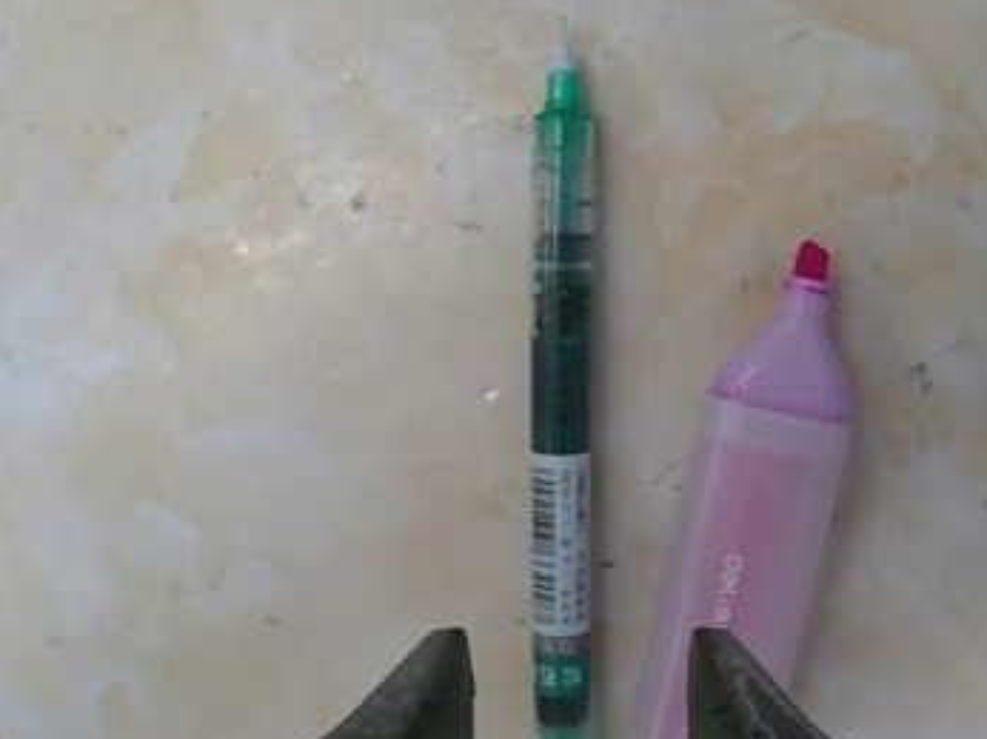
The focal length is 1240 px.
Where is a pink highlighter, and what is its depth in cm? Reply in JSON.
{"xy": [768, 455], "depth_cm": 18.7}
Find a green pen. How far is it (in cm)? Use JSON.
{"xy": [566, 126], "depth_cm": 18.5}
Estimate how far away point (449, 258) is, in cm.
19.7
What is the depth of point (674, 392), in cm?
19.9
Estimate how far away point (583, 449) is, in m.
0.195
